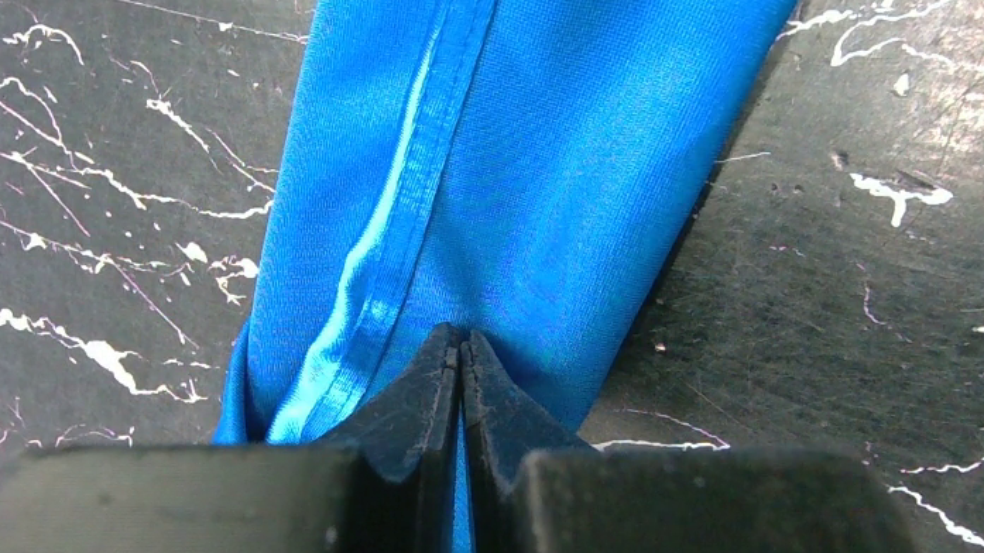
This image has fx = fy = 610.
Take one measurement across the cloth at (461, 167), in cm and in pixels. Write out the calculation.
Physical span: about 9.1 cm
Endpoints: (290, 126), (683, 222)
Span in pixels = sqrt((683 - 290)^2 + (222 - 126)^2) = 405 px
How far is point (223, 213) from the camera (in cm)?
18.3
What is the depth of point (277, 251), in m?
0.151
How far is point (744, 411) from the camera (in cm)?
13.3
